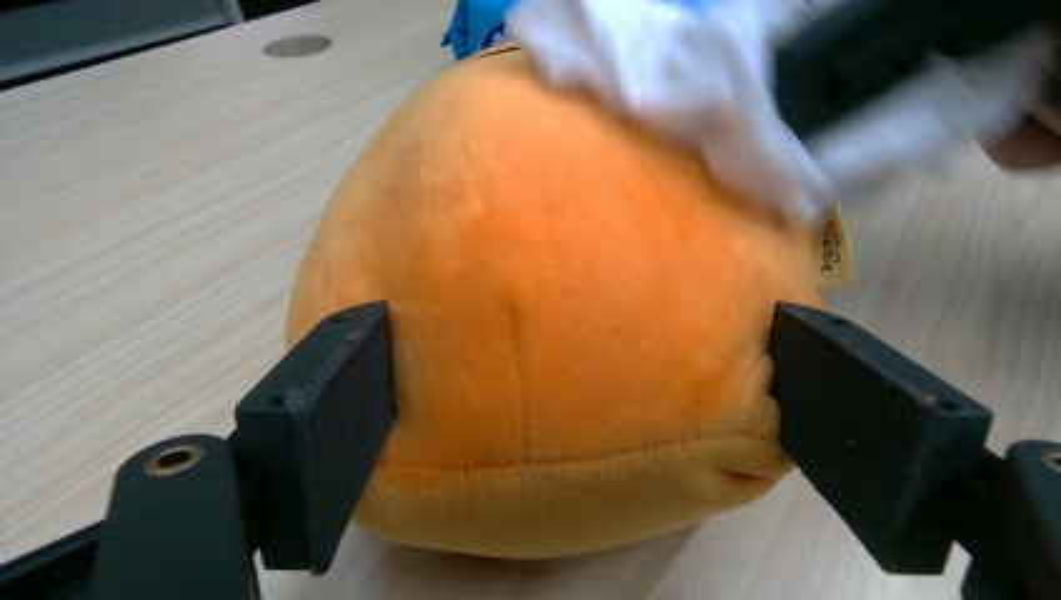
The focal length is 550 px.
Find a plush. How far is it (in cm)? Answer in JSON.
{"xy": [579, 273], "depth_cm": 8.3}
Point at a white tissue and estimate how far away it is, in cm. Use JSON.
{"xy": [671, 61], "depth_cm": 9.9}
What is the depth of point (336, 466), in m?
0.07
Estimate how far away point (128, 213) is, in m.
0.25
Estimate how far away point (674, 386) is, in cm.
8.4
